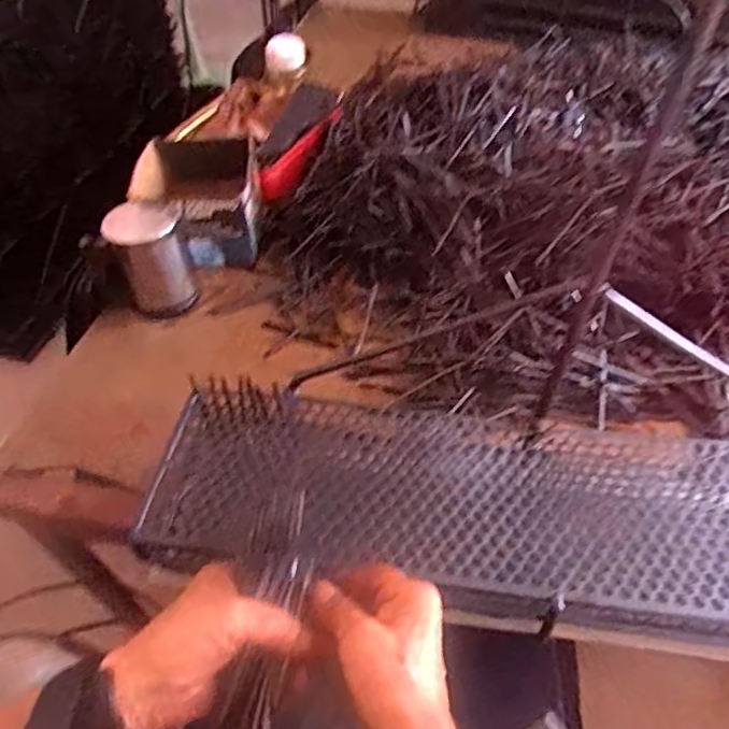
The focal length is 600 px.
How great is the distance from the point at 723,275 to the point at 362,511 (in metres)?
0.462

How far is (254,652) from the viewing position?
1.095 feet

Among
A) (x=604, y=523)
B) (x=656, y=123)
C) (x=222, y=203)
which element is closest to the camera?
(x=604, y=523)

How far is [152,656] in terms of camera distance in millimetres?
316

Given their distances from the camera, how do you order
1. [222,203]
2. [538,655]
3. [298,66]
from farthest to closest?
[298,66] > [222,203] > [538,655]

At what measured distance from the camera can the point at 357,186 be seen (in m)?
0.763

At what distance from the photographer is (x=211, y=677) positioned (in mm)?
330

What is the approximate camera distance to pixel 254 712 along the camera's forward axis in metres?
0.326

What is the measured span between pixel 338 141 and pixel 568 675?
0.726 m

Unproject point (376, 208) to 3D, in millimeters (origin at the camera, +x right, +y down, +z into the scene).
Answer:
(15, -194, 745)

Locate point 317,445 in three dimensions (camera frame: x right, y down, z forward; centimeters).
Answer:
(-4.0, 6.9, 50.8)

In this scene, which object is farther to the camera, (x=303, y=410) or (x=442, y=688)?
(x=303, y=410)

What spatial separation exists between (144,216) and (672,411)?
60.4cm

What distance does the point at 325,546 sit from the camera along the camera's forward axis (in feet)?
1.411

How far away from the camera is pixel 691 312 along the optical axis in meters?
0.643

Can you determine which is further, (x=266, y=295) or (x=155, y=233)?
(x=266, y=295)

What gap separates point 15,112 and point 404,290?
1.275m

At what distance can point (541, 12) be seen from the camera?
1151 mm

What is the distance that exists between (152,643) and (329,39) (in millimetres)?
1274

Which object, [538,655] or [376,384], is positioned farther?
[376,384]

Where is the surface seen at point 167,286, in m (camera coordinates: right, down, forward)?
(-0.228, -0.090, 0.693)

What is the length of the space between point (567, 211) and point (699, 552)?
40.3cm

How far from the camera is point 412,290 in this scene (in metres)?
0.711
